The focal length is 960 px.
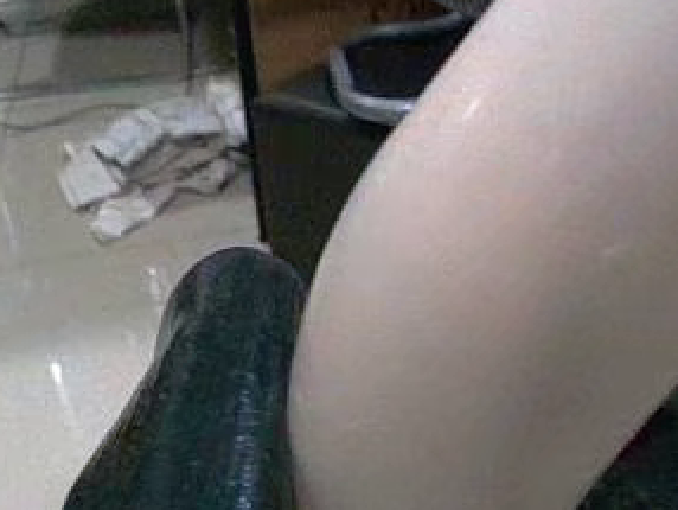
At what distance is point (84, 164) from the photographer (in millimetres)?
1428

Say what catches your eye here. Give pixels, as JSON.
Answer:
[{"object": "dustpan handle", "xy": [619, 190]}]

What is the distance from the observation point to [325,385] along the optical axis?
6.4cm

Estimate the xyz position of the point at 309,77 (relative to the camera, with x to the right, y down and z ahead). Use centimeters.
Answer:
(-3.0, -18.4, 98.9)

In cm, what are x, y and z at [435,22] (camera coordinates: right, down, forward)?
(10.3, -25.1, 103.7)

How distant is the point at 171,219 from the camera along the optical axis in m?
1.329

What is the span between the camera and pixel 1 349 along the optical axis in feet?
3.690

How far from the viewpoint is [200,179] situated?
1371 millimetres

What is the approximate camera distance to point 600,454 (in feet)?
0.211

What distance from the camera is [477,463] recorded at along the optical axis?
0.062 meters

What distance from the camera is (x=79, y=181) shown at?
55.12 inches
